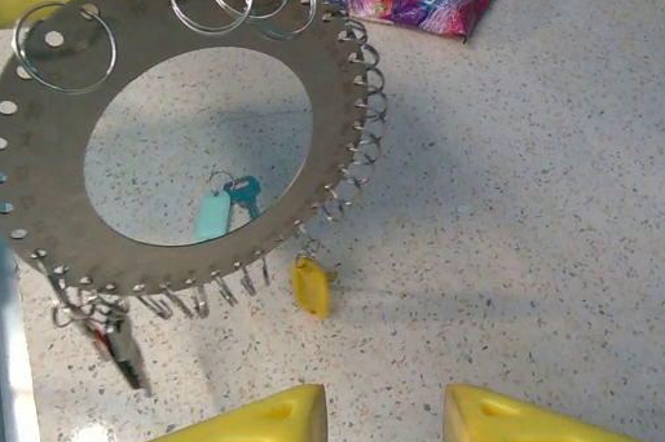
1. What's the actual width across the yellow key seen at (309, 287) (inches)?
0.8
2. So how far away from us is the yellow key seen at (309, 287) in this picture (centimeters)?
28.5
